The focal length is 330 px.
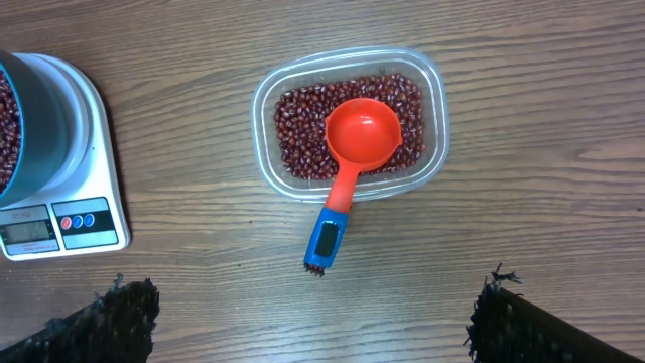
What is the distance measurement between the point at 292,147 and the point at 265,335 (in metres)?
0.214

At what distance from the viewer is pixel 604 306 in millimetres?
323

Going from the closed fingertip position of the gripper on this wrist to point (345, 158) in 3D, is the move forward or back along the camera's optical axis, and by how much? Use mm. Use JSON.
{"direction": "forward", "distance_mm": 180}

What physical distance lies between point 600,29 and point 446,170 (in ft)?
0.628

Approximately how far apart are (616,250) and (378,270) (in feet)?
0.761

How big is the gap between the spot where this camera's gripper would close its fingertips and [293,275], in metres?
0.272

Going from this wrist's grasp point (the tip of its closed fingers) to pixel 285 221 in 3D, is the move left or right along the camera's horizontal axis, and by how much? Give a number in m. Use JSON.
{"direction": "left", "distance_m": 0.036}

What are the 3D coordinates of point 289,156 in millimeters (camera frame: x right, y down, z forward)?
(-28, -22, 311)

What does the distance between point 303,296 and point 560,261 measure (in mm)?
265

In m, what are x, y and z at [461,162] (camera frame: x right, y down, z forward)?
(0.142, -0.017, 0.329)

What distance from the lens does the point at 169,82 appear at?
35.6 cm

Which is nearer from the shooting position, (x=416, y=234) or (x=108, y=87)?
(x=416, y=234)

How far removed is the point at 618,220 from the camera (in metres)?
0.316

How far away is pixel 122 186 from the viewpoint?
37.1 centimetres

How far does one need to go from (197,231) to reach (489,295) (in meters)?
0.332

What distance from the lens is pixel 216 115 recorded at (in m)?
0.353

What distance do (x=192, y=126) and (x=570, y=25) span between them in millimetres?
391

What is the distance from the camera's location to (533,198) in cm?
32.3

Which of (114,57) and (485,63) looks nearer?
(485,63)

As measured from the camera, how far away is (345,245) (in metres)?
0.348

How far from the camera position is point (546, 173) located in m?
0.320

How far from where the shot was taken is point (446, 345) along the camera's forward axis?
344 millimetres

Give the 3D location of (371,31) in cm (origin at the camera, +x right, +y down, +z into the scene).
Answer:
(5.2, -15.0, 32.9)

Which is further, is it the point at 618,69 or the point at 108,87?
the point at 108,87

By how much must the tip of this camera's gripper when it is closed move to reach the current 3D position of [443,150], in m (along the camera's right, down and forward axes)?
(0.099, -0.058, 0.165)
